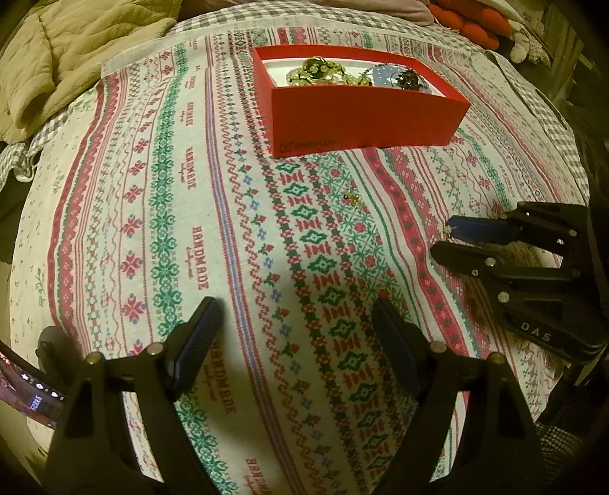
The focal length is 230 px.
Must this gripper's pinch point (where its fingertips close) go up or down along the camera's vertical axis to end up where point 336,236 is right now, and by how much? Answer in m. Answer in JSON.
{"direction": "up", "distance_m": 0.037}

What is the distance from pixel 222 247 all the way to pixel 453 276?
15.0cm

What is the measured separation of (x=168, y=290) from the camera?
4.75 inches

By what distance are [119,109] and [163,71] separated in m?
0.09

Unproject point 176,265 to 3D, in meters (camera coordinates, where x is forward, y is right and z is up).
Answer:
(0.127, -0.071, -0.015)

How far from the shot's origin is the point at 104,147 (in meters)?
0.19

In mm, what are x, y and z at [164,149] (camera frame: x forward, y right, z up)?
(162, -108, 76)

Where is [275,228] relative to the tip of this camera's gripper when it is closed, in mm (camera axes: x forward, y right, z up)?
(7, -11, 42)

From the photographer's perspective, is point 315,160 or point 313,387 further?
point 315,160

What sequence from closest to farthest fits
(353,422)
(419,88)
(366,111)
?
(353,422), (366,111), (419,88)

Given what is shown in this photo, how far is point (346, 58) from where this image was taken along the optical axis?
0.17m

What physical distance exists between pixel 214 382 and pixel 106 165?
225 mm

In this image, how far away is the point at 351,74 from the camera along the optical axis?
0.543ft

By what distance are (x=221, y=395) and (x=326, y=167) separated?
15.7 cm

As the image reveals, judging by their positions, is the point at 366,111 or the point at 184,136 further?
the point at 184,136

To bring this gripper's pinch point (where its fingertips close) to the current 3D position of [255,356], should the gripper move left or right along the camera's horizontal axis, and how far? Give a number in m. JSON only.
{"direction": "left", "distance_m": 0.020}

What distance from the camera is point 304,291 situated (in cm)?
12.1

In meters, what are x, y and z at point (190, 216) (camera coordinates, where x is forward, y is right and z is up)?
(0.140, -0.067, 0.016)

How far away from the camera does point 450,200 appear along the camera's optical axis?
15.8cm

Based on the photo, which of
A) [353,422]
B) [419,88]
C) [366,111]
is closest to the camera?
[353,422]

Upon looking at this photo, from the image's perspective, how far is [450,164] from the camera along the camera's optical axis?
17.5cm

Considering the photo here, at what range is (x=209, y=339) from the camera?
9.6 cm

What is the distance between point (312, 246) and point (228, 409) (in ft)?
0.34

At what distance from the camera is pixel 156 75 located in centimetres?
24.2

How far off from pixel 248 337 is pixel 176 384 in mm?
54

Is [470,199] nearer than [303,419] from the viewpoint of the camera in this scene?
No

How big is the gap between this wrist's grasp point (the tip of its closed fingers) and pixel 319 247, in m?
0.03
